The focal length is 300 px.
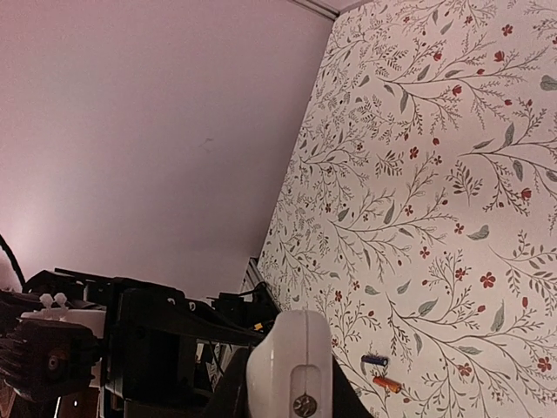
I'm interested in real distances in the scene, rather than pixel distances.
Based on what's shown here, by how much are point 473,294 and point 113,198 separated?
2.476 feet

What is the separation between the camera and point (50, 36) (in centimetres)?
48.1

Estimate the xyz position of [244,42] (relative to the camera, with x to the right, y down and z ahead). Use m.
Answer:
(-0.088, -0.414, 0.662)

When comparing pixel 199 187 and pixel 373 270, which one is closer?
pixel 373 270

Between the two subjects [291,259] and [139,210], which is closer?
[291,259]

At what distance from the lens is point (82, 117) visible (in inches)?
22.87

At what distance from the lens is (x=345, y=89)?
0.561 m

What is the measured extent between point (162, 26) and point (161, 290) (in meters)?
0.655

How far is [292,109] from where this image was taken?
75.6cm

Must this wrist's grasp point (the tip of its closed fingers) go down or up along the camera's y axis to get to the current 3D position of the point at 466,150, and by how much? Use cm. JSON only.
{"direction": "up", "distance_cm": 11.9}

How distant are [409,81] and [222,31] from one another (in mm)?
480

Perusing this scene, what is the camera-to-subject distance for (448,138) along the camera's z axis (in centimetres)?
32.0

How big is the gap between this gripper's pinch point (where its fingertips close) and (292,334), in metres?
0.028

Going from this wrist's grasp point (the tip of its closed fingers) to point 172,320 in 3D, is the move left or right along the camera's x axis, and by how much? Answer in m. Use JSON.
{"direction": "left", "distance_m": 0.062}

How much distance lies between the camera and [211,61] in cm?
65.2

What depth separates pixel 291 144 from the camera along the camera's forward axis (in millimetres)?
784

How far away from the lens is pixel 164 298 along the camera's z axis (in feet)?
0.514

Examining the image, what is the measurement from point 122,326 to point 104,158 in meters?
0.621

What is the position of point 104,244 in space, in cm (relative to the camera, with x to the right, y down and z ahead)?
(-46.8, 9.6, 69.2)

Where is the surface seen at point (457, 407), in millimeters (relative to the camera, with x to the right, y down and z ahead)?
(186, 209, 225)

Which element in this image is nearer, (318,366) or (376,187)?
(318,366)

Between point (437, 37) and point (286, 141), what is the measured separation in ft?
1.597

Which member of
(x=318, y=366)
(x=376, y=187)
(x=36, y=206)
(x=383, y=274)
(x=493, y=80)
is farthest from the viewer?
(x=36, y=206)

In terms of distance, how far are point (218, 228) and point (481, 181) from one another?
652 millimetres

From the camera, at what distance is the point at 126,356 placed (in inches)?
5.54

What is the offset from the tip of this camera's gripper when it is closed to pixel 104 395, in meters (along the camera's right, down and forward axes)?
(-0.112, 0.065, 0.045)

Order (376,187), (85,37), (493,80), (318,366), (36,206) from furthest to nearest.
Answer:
(36,206), (85,37), (376,187), (493,80), (318,366)
